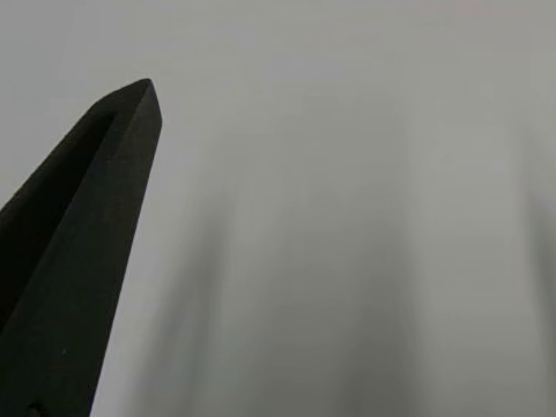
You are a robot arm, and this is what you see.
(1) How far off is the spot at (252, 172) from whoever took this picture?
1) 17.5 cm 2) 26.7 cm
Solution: 2
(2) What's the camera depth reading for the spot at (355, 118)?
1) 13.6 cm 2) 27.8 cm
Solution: 2
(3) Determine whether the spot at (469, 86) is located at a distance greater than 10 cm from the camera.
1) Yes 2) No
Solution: 1
